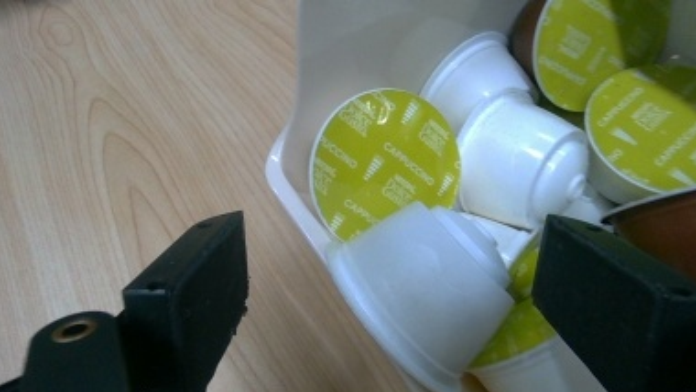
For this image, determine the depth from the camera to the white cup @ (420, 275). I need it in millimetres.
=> Somewhere near 95 millimetres.
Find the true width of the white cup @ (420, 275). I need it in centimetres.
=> 4.1 centimetres, roughly.
